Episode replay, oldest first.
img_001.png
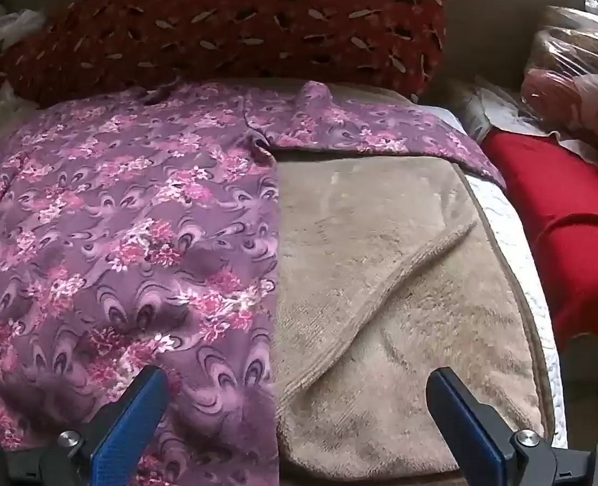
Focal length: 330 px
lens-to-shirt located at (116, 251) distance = 23.0 cm
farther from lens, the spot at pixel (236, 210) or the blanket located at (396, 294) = the spot at pixel (236, 210)
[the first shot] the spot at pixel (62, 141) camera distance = 36.3 cm
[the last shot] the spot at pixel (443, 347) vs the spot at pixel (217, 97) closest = the spot at pixel (443, 347)
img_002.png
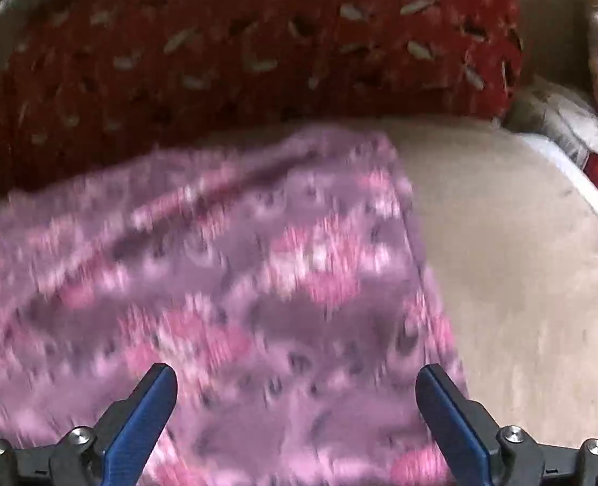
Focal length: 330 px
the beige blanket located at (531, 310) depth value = 15.2 cm
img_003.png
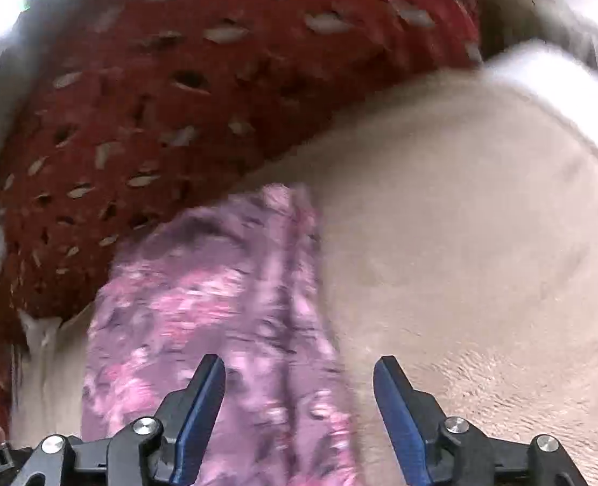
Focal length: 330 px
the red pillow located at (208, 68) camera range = 27.9 cm
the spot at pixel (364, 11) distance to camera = 24.0 cm
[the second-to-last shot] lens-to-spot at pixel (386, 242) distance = 18.3 cm
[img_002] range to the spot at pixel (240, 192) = 21.0 cm
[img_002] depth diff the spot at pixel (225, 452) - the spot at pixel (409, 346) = -3.2 cm
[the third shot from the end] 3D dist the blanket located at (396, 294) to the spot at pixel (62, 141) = 46.0 cm
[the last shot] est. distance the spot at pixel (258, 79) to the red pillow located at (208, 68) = 5.0 cm
